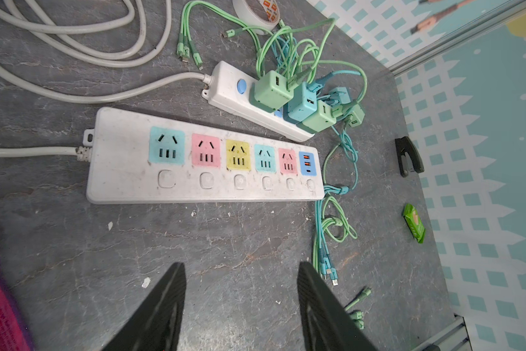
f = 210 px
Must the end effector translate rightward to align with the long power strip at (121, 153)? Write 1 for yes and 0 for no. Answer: 0
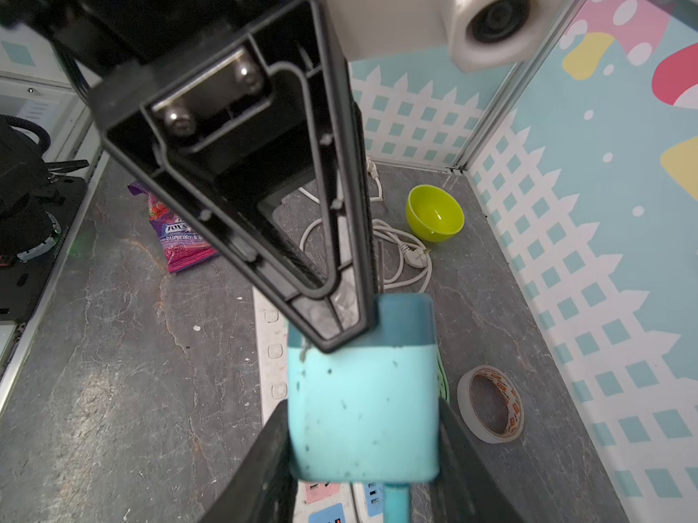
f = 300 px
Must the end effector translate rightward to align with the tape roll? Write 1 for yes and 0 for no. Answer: 1
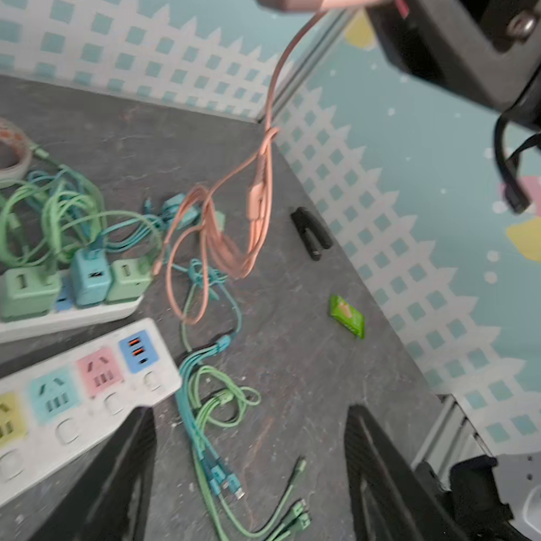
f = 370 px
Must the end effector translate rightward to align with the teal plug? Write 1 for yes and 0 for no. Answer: 0
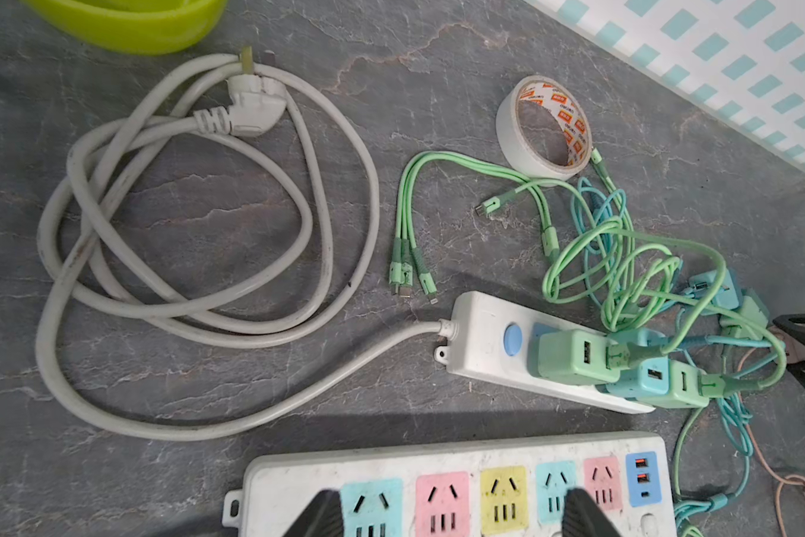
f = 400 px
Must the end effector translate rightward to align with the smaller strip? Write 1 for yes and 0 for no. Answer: 1
